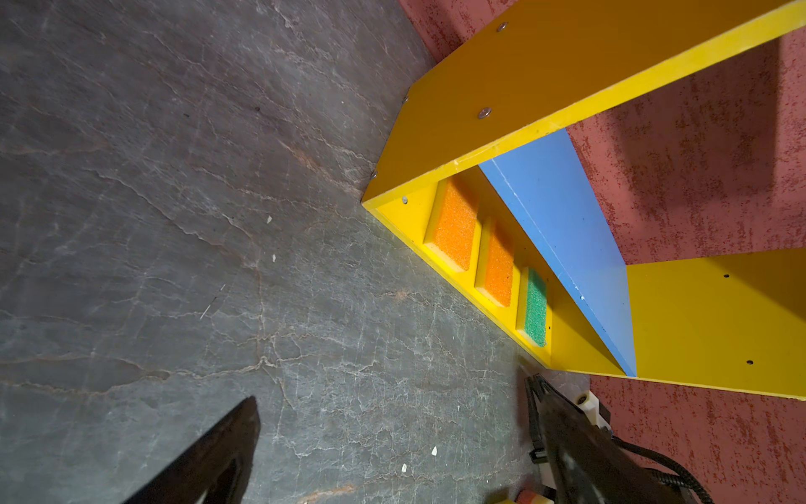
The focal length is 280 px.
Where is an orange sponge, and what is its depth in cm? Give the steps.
Pixel: (451, 223)
Opposite edges: (445, 262), (459, 179)
Size in the image = √((459 − 445)² + (262 − 179)²) = 84 px
Physical size ≈ 11.0 cm
Distance = focal length × physical size ÷ size in the image = 280 × 11.0 ÷ 84 = 36.7 cm
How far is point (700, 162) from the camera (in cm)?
46.9
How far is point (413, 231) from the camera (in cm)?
33.1
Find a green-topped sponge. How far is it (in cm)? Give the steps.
Pixel: (533, 300)
Opposite edges: (531, 339), (537, 273)
Size in the image = √((537 − 531)² + (339 − 273)²) = 66 px
Physical size ≈ 11.4 cm
Distance = focal length × physical size ÷ size in the image = 280 × 11.4 ÷ 66 = 48.4 cm
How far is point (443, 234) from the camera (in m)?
0.341
